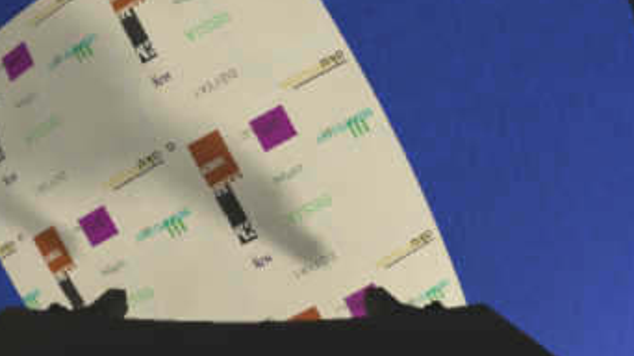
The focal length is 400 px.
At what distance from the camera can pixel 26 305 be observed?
163 mm

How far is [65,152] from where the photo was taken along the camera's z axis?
0.16 meters

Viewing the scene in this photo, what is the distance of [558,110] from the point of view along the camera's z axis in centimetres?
19.9

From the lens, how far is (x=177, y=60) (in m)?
0.17

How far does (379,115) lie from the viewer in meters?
0.18

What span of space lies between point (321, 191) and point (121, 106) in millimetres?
100

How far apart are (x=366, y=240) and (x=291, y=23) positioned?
0.11 meters

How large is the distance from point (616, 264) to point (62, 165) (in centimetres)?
34.2

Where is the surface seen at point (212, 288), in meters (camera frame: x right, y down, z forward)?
(-0.048, 0.052, 0.178)

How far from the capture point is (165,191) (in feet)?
0.56

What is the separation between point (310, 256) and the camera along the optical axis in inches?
7.22

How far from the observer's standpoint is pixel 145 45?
0.533 feet

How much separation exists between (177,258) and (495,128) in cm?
17.1

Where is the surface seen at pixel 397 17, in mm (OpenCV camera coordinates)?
(41, -76, 180)

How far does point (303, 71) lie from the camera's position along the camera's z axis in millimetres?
175

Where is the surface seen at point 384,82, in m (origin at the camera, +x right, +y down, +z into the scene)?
(0.032, -0.044, 0.182)
